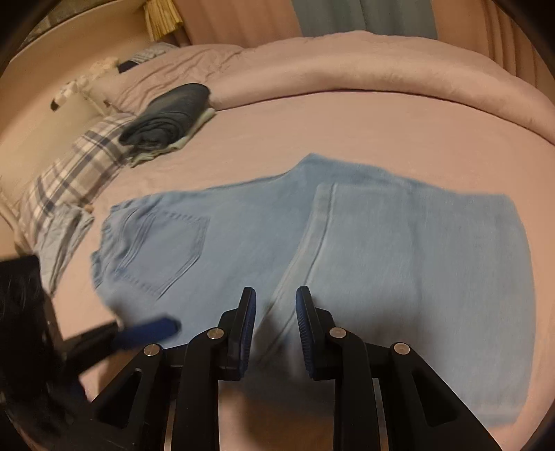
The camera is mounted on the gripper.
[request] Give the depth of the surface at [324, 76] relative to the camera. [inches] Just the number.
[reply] 14.0
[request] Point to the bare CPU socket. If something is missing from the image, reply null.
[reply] null
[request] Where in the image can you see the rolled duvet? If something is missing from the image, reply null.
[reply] [382, 66]
